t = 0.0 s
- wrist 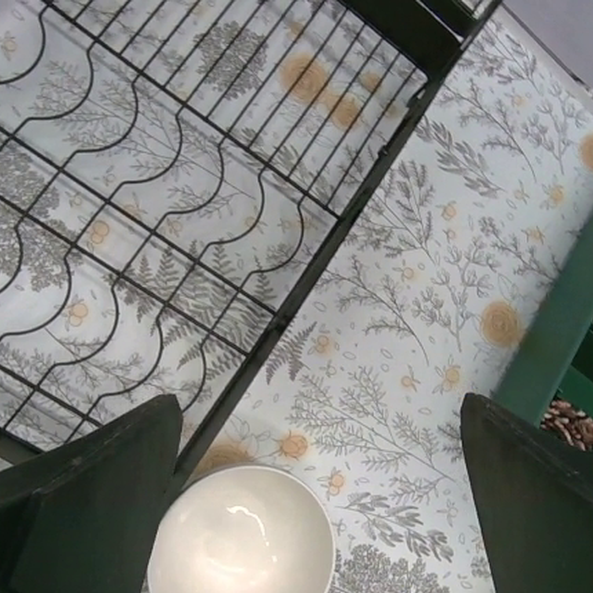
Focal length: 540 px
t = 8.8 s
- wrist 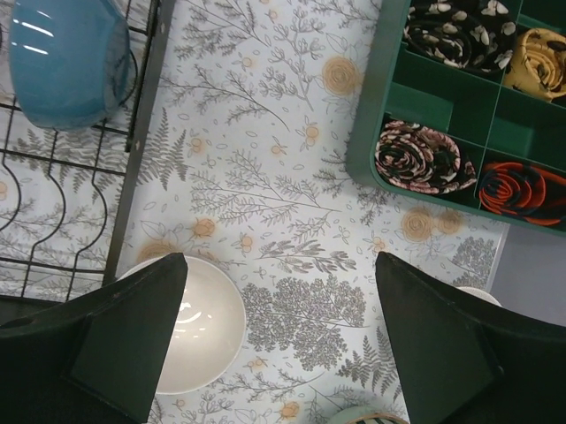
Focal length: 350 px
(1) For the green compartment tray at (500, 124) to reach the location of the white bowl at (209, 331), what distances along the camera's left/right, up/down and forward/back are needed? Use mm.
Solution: left by 321 millimeters / down by 217 millimeters / back by 62 millimeters
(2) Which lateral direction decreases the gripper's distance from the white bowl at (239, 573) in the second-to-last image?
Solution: left
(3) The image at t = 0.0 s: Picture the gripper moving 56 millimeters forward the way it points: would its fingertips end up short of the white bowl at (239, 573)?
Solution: no
